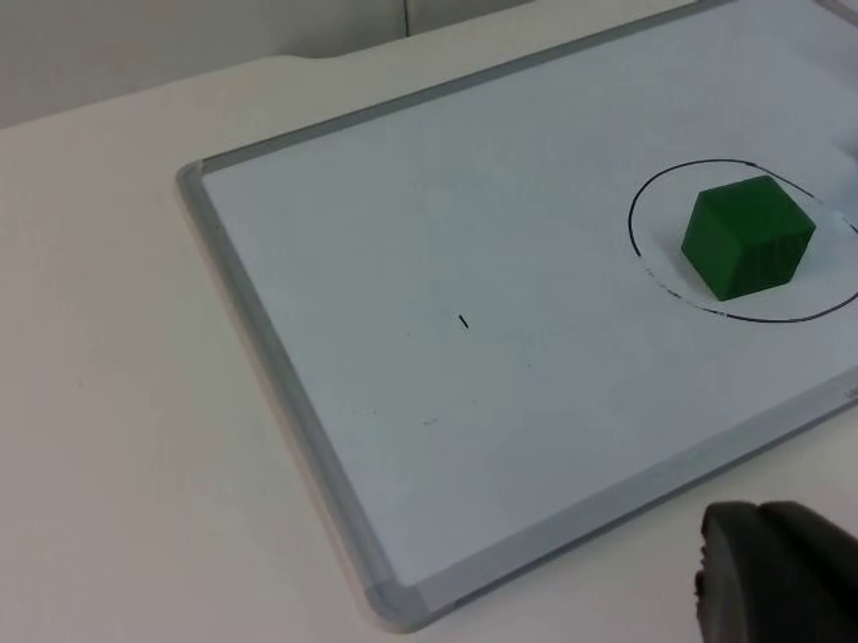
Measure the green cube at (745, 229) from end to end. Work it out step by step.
Real span ≈ 6.7 cm
Edges: (733, 184), (762, 290)
Apparent span = √((762 − 733)² + (290 − 184)²) = 110 px
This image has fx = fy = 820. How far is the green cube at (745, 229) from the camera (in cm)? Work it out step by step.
Depth = focal length × real span / apparent span = 820 × 6.7 / 110 = 49.9 cm
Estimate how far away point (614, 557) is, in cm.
40.8
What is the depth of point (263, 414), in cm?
47.1
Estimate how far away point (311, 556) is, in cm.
41.2
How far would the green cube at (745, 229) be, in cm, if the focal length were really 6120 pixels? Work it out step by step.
Depth = focal length × real span / apparent span = 6120 × 6.7 / 110 = 372.8 cm
